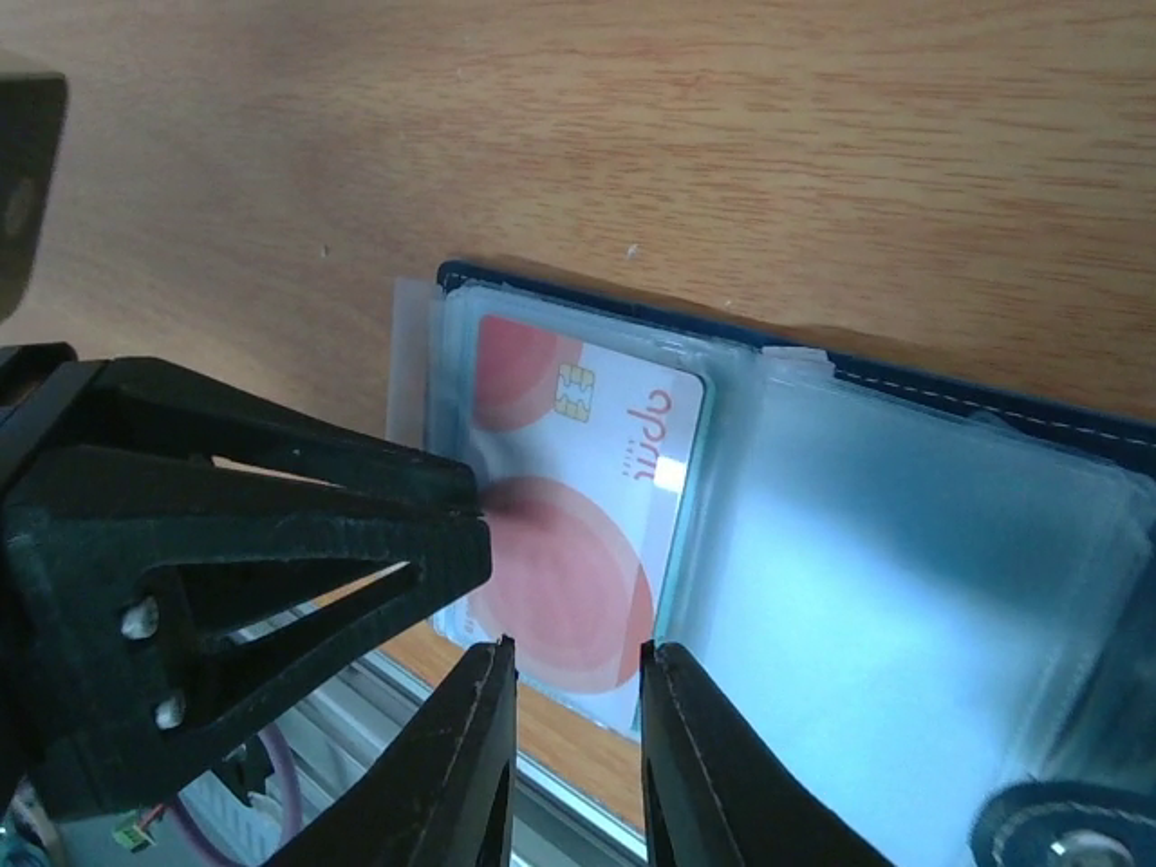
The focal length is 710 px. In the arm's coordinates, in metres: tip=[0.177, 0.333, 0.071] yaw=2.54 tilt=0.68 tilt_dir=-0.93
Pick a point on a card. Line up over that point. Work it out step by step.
Card: pixel (580, 428)
Spot straight below the gripper: (737, 557)
Gap right in the image: about -0.035 m
Gap up in the image: about 0.021 m
Image right, in the arm's axes = (cos(yaw), sin(yaw)) = (cos(2.54), sin(2.54)) = (-0.824, 0.566)
Image up, in the arm's axes = (-sin(yaw), cos(yaw)) = (-0.566, -0.824)
Move = gap right * image right + gap up * image up = -0.035 * (-0.824, 0.566) + 0.021 * (-0.566, -0.824) = (0.017, -0.037) m
Goal = tip + move = (0.177, 0.333) + (0.017, -0.037) = (0.194, 0.296) m
Length of the move = sqrt(0.017^2 + (-0.037)^2) = 0.041 m
Lined up before the move (within 0.02 m)? 0.041 >= 0.02, so no
